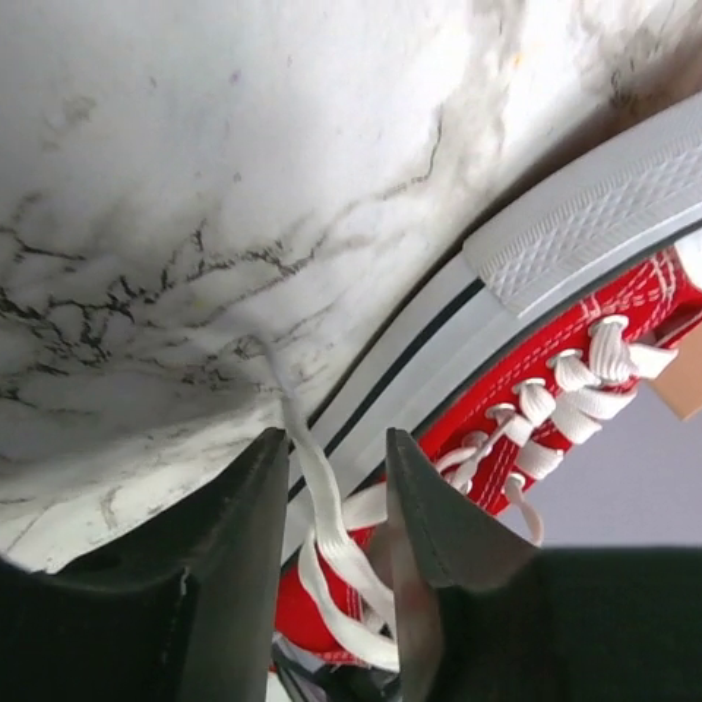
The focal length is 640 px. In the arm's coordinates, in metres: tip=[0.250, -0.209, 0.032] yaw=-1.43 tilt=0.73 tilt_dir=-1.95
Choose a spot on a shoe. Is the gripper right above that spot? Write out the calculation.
Shoe: at (550, 318)
Spot straight below the gripper: (286, 378)
Gap right in the image ≈ 0.055 m
Gap up in the image ≈ 0.014 m
Image right, in the arm's axes = (cos(yaw), sin(yaw)) = (cos(-1.43), sin(-1.43)) = (0.140, -0.990)
Image up, in the arm's axes = (-sin(yaw), cos(yaw)) = (0.990, 0.140)
Move = gap right · image right + gap up · image up = 0.055 · (0.140, -0.990) + 0.014 · (0.990, 0.140) = (0.022, -0.052) m
Goal = tip + move = (0.250, -0.209) + (0.022, -0.052) = (0.272, -0.261) m
Distance to move = √(0.022² + (-0.052)²) = 0.056 m
Lined up (within 0.02 m)? 0.056 ≥ 0.02, so no
